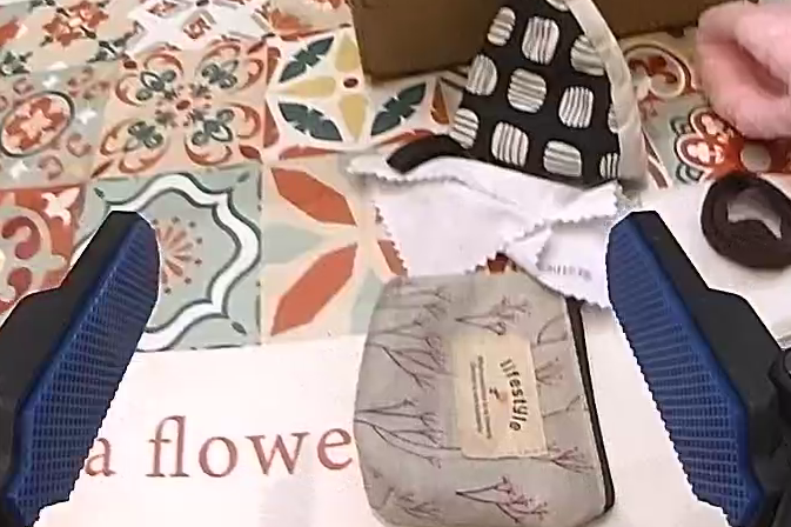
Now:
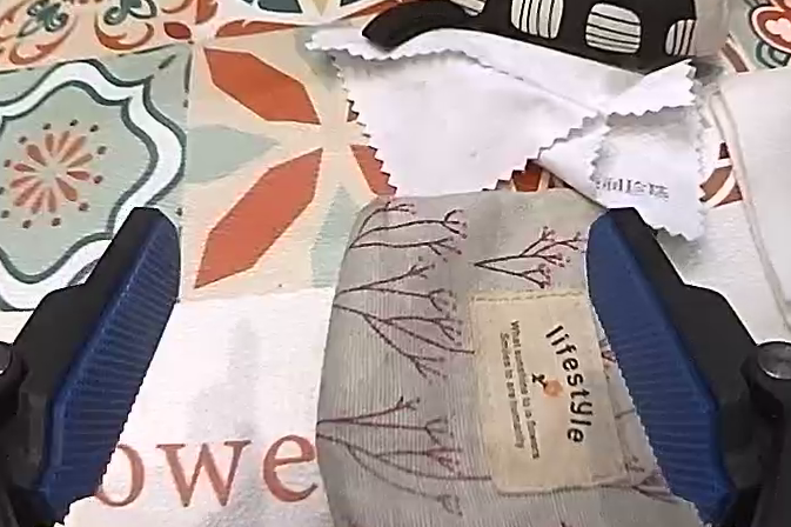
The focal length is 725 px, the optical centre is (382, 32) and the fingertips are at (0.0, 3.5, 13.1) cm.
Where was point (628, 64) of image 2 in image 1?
[574, 183]
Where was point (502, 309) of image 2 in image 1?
[472, 348]
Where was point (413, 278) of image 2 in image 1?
[415, 327]
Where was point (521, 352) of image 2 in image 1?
[483, 374]
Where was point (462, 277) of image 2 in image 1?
[447, 327]
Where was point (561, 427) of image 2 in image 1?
[506, 421]
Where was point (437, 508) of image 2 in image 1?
[426, 463]
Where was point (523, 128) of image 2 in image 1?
[495, 231]
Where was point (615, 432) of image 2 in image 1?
[541, 425]
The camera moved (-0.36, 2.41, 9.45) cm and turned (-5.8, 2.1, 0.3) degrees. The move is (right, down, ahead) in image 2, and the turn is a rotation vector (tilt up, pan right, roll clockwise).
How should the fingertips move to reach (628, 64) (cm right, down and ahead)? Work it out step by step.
Same point in image 1: (574, 183)
Lens distortion: small
Without the rotation = (574, 183) rotated by (5.8, -2.1, -0.3) degrees = (544, 106)
Parallax in x = 544 − 628 = -84 px
Pixels from centre = 544 − 382 = 162 px
Depth = (focal length × move right − pixels from centre × move ahead) / parallax = (725 × (-0.36) − 162 × 9.45) / (-84) = (-261 − 1530.9) / (-84) = -1791.9 / (-84) = 21.3 cm
Right of the camera ≈ 7.5 cm
Down from the camera ≈ 1.0 cm
From the fingertips = (right, down, depth) − fingertips = (7.5, 1.0, 21.3) − (0.0, 3.5, 13.1) = (7.5, -2.5, 8.2) cm
Is that point where the fingertips would close? no
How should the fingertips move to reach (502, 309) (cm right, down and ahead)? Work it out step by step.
Same point in image 1: (472, 348)
Lens distortion: large, but it mostly cancels out here
Without the rotation = (472, 348) rotated by (5.8, -2.1, -0.3) degrees = (444, 263)
Parallax in x = 444 − 502 = -58 px
Pixels from centre = 444 − 382 = 62 px
Depth = (focal length × move right − pixels from centre × move ahead) / parallax = (725 × (-0.36) − 62 × 9.45) / (-58) = (-261 − 585.9) / (-58) = -846.9 / (-58) = 14.6 cm
Right of the camera ≈ 2.6 cm
Down from the camera ≈ 6.0 cm
From the fingertips = (right, down, depth) − fingertips = (2.6, 6.0, 14.6) − (0.0, 3.5, 13.1) = (2.6, 2.5, 1.5) cm
Is that point where the fingertips would close? no
